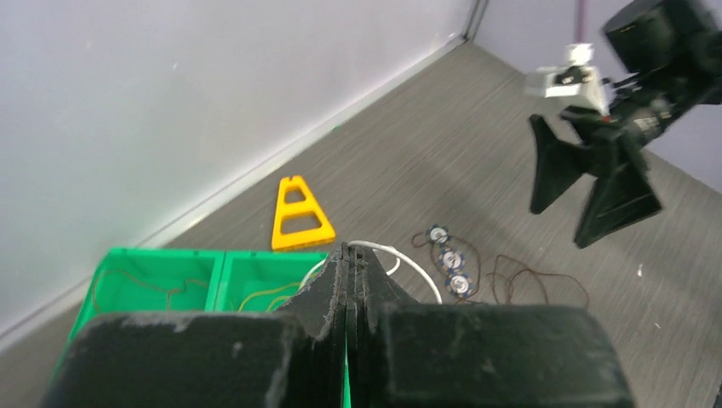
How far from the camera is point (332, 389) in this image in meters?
0.059

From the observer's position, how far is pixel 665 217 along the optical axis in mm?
661

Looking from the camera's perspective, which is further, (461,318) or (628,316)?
(628,316)

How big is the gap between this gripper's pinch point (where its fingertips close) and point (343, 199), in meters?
0.473

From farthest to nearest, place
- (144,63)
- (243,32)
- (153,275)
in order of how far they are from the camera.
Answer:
(153,275)
(243,32)
(144,63)

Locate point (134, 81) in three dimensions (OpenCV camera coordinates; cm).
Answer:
(-24.8, -13.5, 39.8)

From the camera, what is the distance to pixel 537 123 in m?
0.422

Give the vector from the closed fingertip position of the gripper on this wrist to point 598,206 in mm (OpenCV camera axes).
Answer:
(233, -16, 204)

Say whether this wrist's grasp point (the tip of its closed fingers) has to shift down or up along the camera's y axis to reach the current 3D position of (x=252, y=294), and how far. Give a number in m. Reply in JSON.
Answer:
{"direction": "down", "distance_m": 0.108}

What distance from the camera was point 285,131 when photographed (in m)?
0.652

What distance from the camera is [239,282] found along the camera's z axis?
0.498m

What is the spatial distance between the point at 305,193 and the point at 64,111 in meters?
0.323

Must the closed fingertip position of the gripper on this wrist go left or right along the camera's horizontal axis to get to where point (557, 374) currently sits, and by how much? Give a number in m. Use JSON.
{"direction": "right", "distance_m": 0.020}

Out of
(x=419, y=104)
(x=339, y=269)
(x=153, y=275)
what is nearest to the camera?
(x=339, y=269)

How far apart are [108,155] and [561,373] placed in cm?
51.6

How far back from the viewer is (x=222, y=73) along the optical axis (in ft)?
1.562

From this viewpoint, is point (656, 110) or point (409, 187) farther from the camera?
point (409, 187)

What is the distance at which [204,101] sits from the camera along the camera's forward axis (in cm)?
48.4

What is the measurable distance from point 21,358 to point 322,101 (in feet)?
1.851

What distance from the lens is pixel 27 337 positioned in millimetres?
469

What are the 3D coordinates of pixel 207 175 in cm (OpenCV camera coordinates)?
(-24.1, -4.6, 57.7)

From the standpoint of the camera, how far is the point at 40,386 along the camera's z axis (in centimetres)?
44.2

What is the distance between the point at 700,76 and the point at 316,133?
1.761ft

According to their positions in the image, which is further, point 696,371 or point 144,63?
point 696,371

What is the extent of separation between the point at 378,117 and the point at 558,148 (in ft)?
1.220

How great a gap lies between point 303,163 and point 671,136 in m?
0.725

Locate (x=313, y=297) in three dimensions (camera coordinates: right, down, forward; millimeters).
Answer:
(-11, 22, 88)
